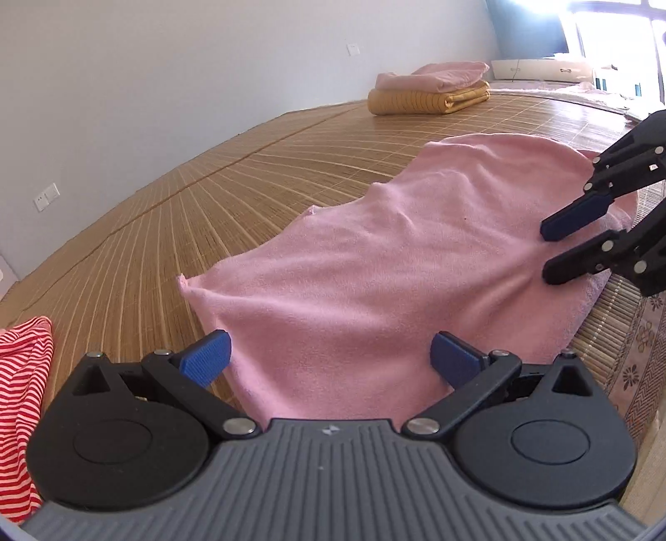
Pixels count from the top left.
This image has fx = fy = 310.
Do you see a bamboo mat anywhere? Yep.
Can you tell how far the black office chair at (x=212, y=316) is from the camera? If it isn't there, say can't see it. can't see it
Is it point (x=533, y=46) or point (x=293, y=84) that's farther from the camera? Point (x=533, y=46).
